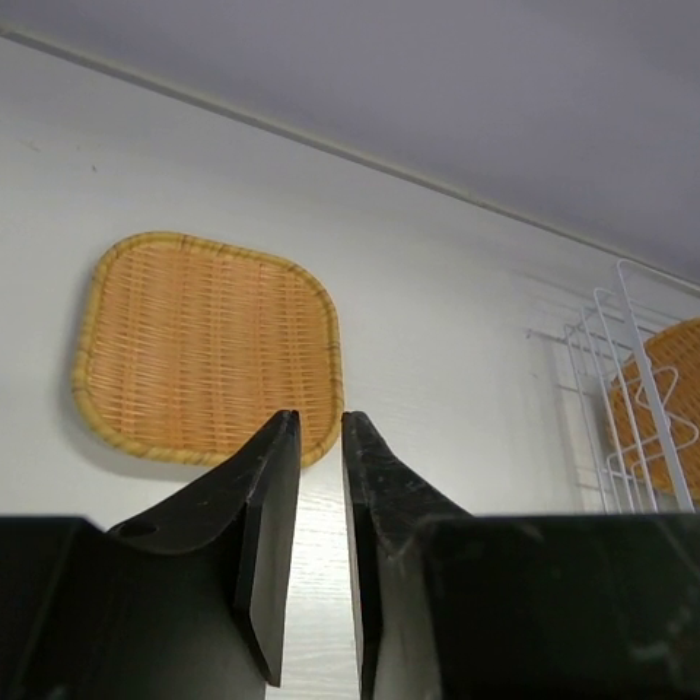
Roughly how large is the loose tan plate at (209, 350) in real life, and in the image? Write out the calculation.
Actual span ≈ 19.3 cm
Opposite edges: (81, 331), (341, 378)
Span in the image = sqrt((341 - 81)^2 + (378 - 331)^2) = 264 px
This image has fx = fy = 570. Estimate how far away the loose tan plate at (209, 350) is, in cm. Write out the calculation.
Distance from the camera = focal length * actual span / span in the image = 570 * 19.3 / 264 = 41.7 cm
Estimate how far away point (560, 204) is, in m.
0.768
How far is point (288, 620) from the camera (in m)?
0.359
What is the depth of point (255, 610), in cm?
8.2
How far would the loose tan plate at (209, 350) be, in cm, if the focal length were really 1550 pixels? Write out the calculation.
Distance from the camera = focal length * actual span / span in the image = 1550 * 19.3 / 264 = 113.3 cm
